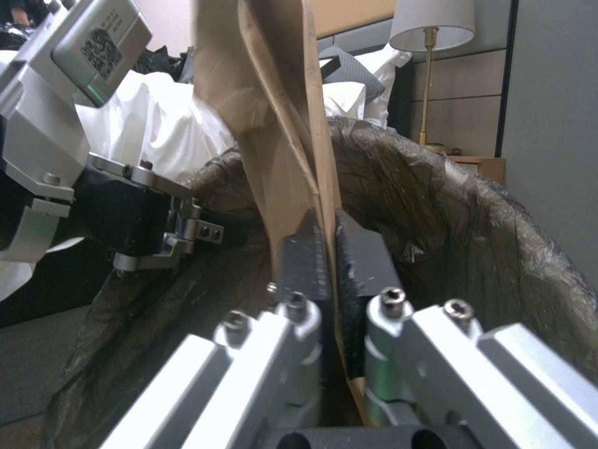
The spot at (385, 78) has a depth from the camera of 117.4 centimeters.
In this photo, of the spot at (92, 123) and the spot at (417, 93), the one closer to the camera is the spot at (92, 123).
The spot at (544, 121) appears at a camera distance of 105.2 centimeters.
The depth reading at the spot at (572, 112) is 100.0 centimeters.
